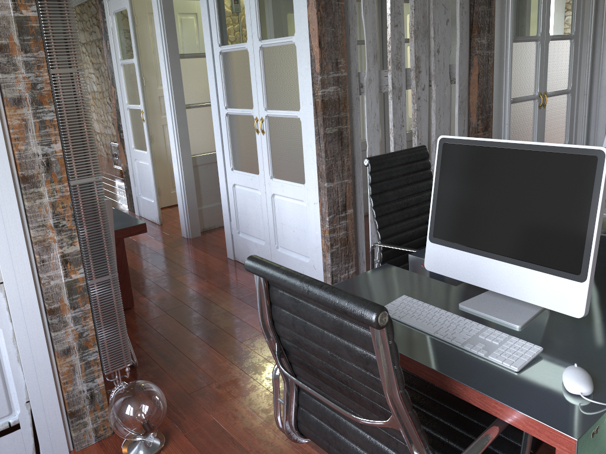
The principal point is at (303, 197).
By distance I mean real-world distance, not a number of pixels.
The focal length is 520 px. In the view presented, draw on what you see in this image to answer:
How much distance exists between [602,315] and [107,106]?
924 cm

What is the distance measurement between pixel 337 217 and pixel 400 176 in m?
0.40

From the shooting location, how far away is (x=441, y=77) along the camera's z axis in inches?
122

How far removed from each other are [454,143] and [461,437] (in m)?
0.81

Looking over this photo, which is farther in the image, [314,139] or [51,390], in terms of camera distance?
[314,139]

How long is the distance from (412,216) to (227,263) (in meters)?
1.95

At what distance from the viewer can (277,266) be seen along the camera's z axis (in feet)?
3.78

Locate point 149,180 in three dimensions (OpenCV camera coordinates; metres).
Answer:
(-1.53, -0.17, 5.23)

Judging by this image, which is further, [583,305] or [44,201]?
[44,201]

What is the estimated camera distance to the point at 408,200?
2.51 m

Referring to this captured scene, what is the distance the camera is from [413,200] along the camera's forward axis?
2.53 m

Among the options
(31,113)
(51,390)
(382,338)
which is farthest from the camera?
(51,390)

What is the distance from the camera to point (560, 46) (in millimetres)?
3956

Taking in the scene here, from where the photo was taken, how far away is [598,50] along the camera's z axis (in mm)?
4152

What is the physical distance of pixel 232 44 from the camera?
11.6 feet

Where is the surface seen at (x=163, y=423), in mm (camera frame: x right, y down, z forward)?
(-600, 970, 2248)

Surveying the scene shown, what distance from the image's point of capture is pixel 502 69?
3417mm

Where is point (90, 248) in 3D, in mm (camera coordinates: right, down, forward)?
(-809, 194, 1998)

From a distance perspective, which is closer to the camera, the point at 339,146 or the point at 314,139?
the point at 339,146

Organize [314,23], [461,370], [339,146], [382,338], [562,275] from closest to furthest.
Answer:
[382,338] → [461,370] → [562,275] → [314,23] → [339,146]

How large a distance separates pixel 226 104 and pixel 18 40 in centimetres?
205

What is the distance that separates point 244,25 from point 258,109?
21.6 inches

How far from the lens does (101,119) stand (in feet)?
32.2
